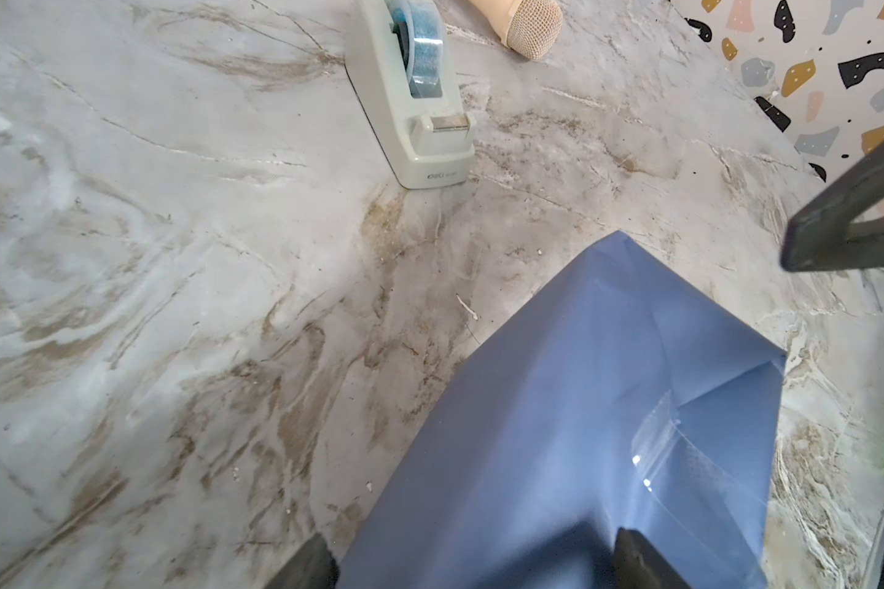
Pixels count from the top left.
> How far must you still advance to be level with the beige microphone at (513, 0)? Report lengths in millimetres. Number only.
339
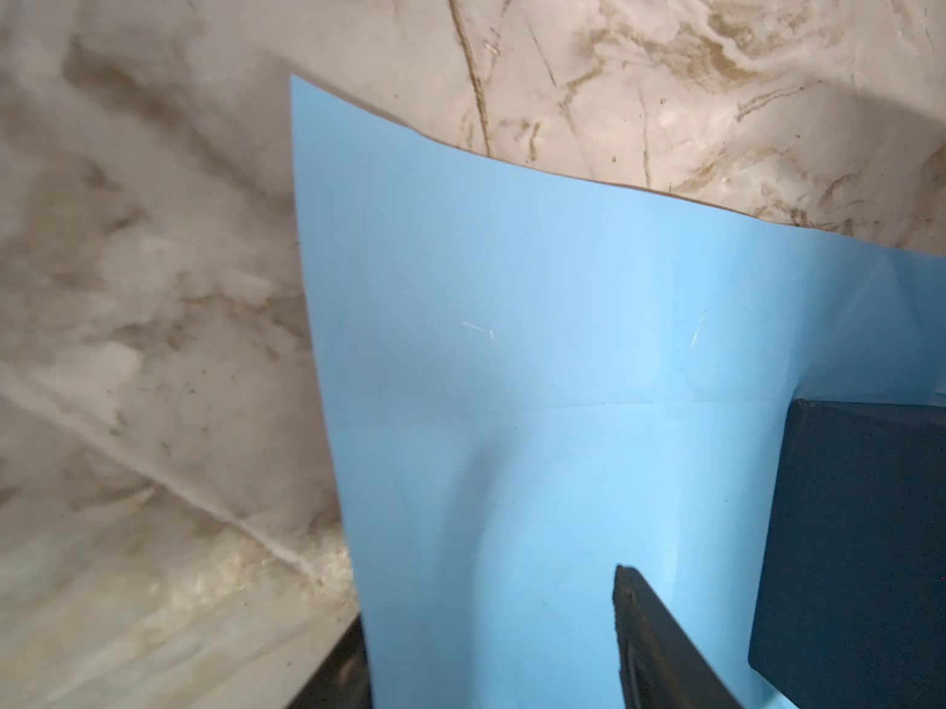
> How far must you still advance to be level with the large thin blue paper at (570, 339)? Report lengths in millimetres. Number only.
69
